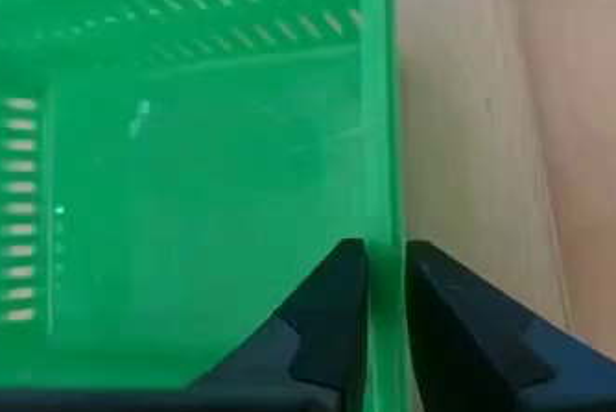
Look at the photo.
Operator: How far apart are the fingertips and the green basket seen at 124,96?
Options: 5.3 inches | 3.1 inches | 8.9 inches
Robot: 5.3 inches
